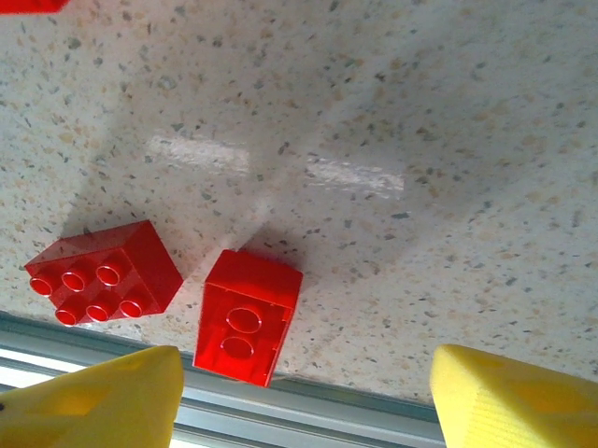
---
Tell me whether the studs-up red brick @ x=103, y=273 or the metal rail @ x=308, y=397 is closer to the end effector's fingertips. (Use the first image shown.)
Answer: The studs-up red brick.
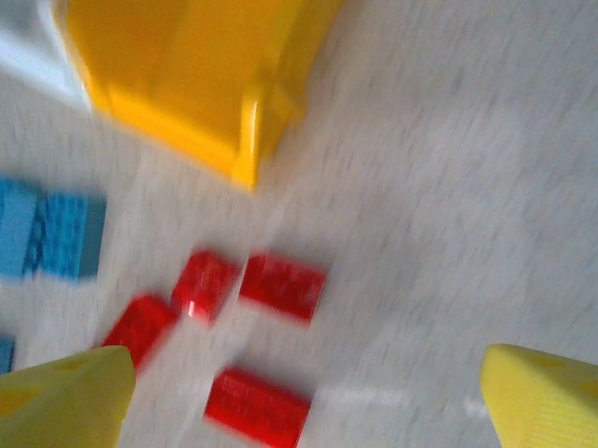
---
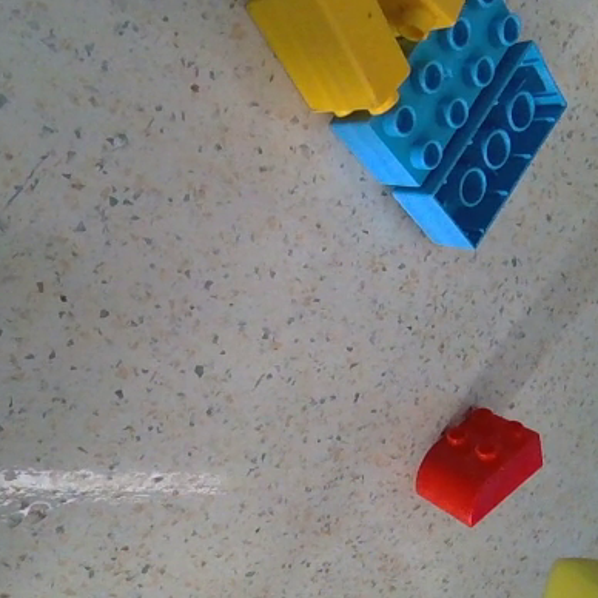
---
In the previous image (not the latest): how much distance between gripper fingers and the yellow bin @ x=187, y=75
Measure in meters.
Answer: 0.222 m.
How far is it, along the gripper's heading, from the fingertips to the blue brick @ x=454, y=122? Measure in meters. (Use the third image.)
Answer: 0.142 m.
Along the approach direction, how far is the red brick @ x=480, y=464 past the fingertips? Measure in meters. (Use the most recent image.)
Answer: 0.143 m.
